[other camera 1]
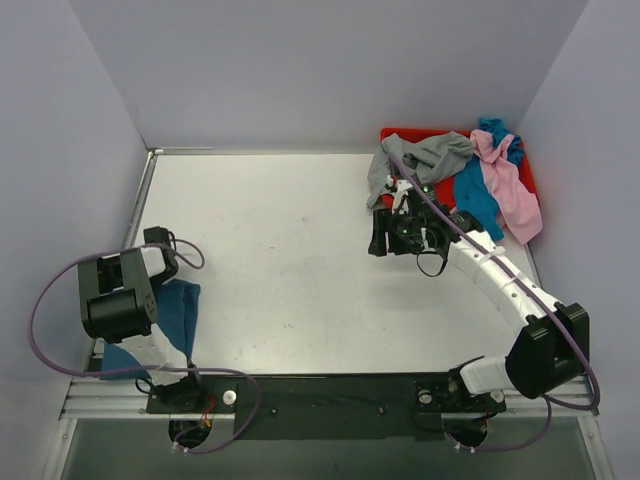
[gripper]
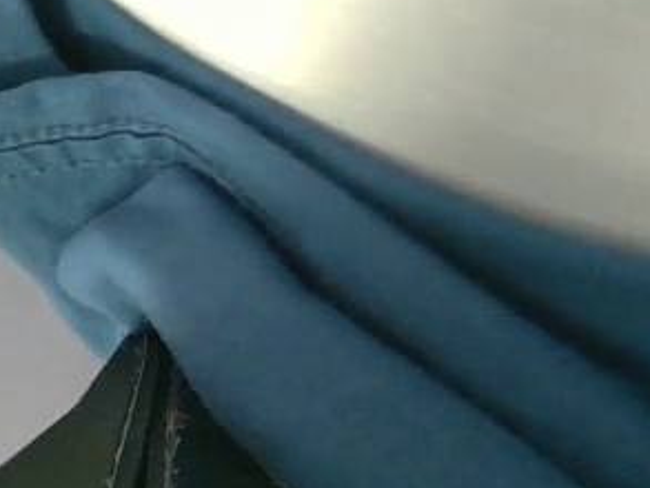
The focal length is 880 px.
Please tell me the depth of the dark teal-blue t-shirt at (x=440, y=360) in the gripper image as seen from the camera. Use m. 0.109 m
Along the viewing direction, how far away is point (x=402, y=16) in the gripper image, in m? 0.090 m
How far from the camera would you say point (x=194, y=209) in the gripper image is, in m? 0.123 m
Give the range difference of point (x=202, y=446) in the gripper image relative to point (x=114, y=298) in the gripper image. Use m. -0.038 m
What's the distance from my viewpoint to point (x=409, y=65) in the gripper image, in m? 0.095 m
